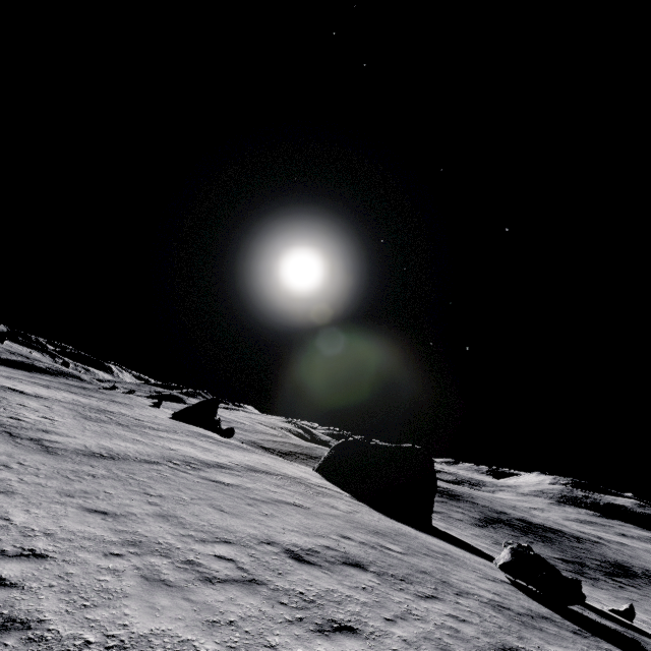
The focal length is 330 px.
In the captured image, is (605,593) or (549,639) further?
(605,593)

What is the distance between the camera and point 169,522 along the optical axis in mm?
9219

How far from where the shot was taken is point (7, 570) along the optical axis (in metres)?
5.31

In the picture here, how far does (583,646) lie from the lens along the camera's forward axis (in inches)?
328

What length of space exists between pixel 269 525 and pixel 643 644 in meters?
12.5

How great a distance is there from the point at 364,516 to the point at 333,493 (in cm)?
591

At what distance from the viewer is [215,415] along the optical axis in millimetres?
69438

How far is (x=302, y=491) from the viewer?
62.9 ft

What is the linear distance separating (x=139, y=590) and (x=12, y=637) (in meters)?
1.91

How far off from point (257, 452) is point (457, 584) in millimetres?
27506

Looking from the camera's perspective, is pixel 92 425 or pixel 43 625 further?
pixel 92 425

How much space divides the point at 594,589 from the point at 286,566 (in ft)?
170

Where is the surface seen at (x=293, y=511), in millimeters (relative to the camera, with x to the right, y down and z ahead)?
(-1383, 8011, 14047)

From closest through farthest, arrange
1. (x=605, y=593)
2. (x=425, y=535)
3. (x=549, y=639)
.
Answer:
(x=549, y=639) → (x=425, y=535) → (x=605, y=593)

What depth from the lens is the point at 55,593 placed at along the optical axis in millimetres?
5008

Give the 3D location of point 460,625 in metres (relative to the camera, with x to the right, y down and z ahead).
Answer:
(3.10, 6.89, 7.49)

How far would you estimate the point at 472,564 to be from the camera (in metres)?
13.9

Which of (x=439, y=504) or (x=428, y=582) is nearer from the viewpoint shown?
(x=428, y=582)

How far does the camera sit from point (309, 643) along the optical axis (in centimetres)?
531

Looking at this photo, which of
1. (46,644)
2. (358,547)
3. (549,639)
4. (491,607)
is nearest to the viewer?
(46,644)

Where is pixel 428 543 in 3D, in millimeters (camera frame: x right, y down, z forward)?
(4780, 10102, 15070)

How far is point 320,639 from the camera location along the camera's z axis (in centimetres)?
550

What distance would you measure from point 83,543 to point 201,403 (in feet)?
223
